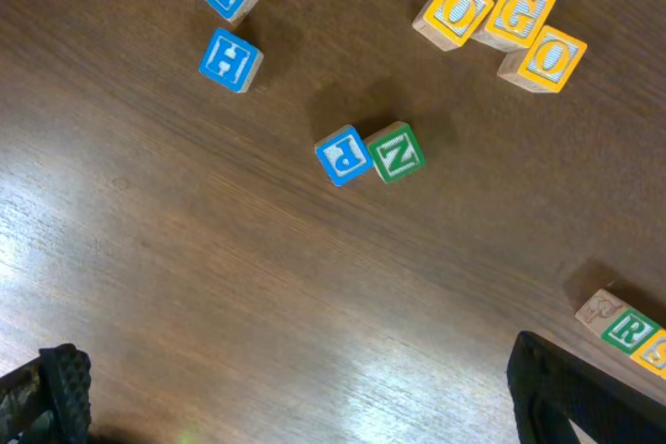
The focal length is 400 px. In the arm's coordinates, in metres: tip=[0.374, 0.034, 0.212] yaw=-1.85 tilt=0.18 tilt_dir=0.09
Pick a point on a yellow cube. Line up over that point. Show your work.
Yellow cube: at (537, 68)
Going straight down, the gripper lands at: (304, 185)
Offset right in the picture ≈ 0.142 m
Offset up in the picture ≈ 0.082 m
Picture right, in the arm's axes = (cos(yaw), sin(yaw)) = (cos(-1.85), sin(-1.85)) = (-0.276, -0.961)
Picture up, in the arm's axes = (-sin(yaw), cos(yaw)) = (0.961, -0.276)
Move = offset right × picture right + offset up × picture up = 0.142 × (-0.276, -0.961) + 0.082 × (0.961, -0.276) = (0.040, -0.159) m
Target = tip + move = (0.374, 0.034) + (0.040, -0.159) = (0.414, -0.125) m
Distance to move = √(0.040² + (-0.159)²) = 0.164 m
Lined up before moving (within 0.02 m)? 0.164 ≥ 0.02, so no
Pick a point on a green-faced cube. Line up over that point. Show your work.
Green-faced cube: at (394, 148)
Going straight down, the gripper lands at: (304, 185)
Offset right in the picture ≈ 0.059 m
Offset up in the picture ≈ 0.031 m
Picture right, in the arm's axes = (cos(yaw), sin(yaw)) = (cos(-1.85), sin(-1.85)) = (-0.276, -0.961)
Picture up, in the arm's axes = (-sin(yaw), cos(yaw)) = (0.961, -0.276)
Move = offset right × picture right + offset up × picture up = 0.059 × (-0.276, -0.961) + 0.031 × (0.961, -0.276) = (0.014, -0.065) m
Target = tip + move = (0.374, 0.034) + (0.014, -0.065) = (0.388, -0.031) m
Distance to move = √(0.014² + (-0.065)²) = 0.066 m
Lined up before moving (within 0.02 m)? 0.066 ≥ 0.02, so no
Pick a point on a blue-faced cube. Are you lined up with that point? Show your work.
Blue-faced cube: at (232, 57)
Going straight down, the gripper lands at: (304, 185)
Offset right in the picture ≈ -0.047 m
Offset up in the picture ≈ 0.087 m
Picture right, in the arm's axes = (cos(yaw), sin(yaw)) = (cos(-1.85), sin(-1.85)) = (-0.276, -0.961)
Picture up, in the arm's axes = (-sin(yaw), cos(yaw)) = (0.961, -0.276)
Move = offset right × picture right + offset up × picture up = -0.047 × (-0.276, -0.961) + 0.087 × (0.961, -0.276) = (0.097, 0.021) m
Target = tip + move = (0.374, 0.034) + (0.097, 0.021) = (0.471, 0.055) m
Distance to move = √(0.097² + 0.021²) = 0.099 m
Lined up (within 0.02 m)? 0.099 ≥ 0.02, so no
